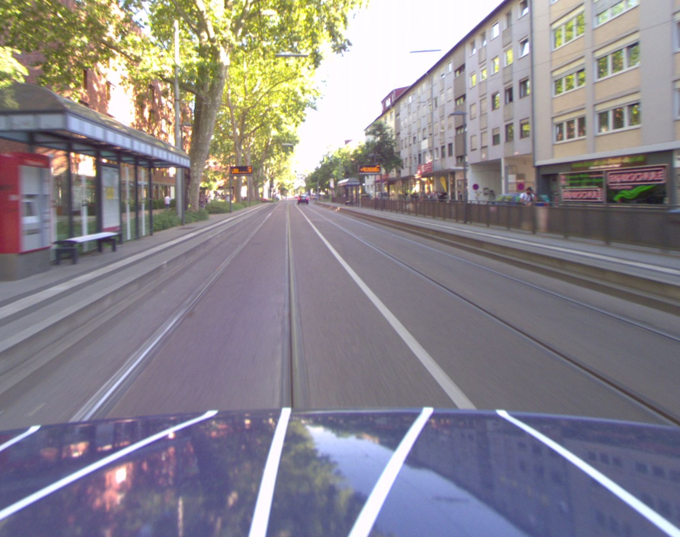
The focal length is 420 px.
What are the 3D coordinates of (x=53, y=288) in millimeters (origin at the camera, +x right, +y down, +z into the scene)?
(-4404, 324, 6028)

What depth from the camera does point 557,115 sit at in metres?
25.6

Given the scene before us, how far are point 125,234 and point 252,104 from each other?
106 feet

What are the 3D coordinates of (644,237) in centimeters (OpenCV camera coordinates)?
(606, -73, 936)

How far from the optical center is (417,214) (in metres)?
24.1

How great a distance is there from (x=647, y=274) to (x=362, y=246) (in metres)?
7.42

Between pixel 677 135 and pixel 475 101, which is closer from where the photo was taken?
pixel 677 135

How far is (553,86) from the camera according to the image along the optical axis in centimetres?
2574

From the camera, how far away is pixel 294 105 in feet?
146

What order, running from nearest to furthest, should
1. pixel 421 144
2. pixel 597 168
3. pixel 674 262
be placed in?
pixel 674 262 → pixel 597 168 → pixel 421 144

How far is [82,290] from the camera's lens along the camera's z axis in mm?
5872

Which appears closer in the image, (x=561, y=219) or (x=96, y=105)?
(x=561, y=219)

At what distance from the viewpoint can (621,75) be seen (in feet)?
68.2

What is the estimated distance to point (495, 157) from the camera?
111ft

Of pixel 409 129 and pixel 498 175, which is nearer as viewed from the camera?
pixel 498 175

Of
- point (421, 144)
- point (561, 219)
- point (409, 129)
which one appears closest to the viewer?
point (561, 219)

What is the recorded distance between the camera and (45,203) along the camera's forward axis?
253 inches

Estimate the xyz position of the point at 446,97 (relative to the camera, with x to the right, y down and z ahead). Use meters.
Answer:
(10.69, -17.51, 42.23)

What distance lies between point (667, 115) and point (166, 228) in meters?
21.7

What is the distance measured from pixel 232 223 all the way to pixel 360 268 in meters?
11.6

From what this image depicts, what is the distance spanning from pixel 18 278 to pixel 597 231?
1188 cm

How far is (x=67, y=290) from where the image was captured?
584 cm

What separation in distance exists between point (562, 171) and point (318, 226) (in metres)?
15.5
